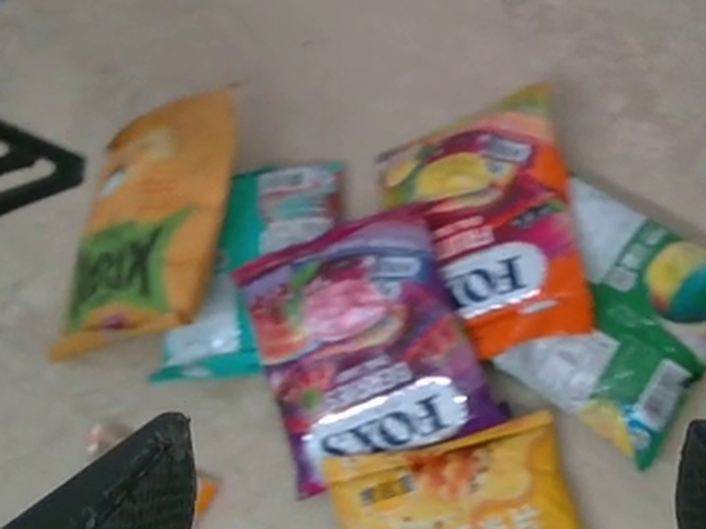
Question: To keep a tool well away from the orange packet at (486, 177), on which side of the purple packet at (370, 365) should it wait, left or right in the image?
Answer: left

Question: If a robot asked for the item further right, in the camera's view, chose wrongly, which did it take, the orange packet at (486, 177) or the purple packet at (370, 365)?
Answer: the purple packet

